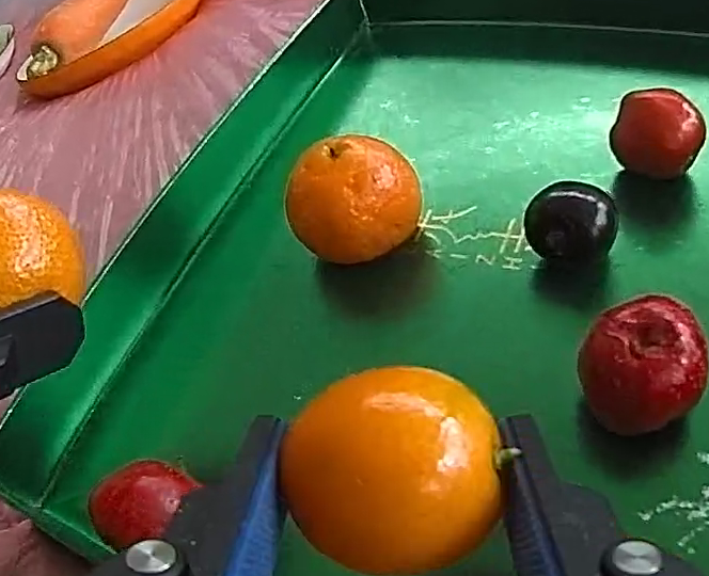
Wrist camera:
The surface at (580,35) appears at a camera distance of 283 millimetres.
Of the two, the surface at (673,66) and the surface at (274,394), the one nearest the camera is the surface at (274,394).
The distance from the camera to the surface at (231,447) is 189 millimetres.
